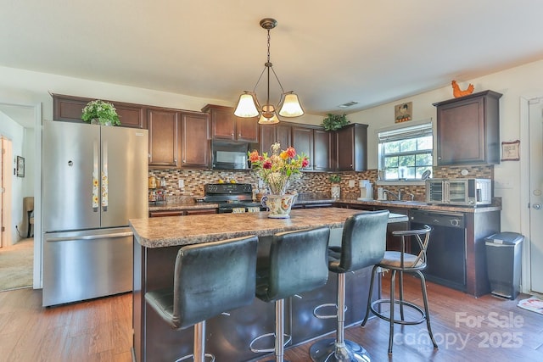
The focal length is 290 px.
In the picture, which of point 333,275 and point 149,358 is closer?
point 149,358

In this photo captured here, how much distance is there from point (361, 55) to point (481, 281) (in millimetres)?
2711

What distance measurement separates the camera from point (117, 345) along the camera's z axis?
6.98 feet

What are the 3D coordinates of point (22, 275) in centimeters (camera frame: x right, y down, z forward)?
(-322, 122, 372)

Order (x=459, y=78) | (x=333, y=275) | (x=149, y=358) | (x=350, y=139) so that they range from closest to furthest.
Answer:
1. (x=149, y=358)
2. (x=333, y=275)
3. (x=459, y=78)
4. (x=350, y=139)

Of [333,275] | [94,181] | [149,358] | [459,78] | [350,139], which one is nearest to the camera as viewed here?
[149,358]

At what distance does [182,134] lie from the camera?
12.9ft

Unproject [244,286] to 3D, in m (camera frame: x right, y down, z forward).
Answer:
(-0.12, 0.49, 1.33)

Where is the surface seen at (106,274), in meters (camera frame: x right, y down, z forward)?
(-1.74, 0.98, 3.04)

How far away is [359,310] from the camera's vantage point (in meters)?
2.44

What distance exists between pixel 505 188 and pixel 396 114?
71.4 inches

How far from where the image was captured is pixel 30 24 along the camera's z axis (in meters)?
2.34

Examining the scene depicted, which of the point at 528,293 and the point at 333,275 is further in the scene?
the point at 528,293

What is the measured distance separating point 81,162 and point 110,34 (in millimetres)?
1281

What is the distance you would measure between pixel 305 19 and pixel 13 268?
193 inches

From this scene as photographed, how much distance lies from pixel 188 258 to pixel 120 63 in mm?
2822

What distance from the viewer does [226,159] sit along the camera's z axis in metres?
4.30

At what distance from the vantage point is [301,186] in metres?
5.43

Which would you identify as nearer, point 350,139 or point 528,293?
point 528,293

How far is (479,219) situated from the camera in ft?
10.2

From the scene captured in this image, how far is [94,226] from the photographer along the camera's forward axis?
2.98 m

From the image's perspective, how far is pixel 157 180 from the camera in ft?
13.1

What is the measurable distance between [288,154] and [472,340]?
6.48ft
